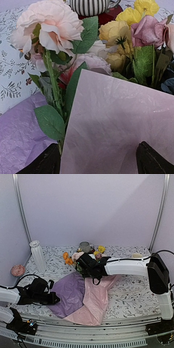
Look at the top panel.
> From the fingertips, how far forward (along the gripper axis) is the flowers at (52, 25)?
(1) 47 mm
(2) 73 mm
1
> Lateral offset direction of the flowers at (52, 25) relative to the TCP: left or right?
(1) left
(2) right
1
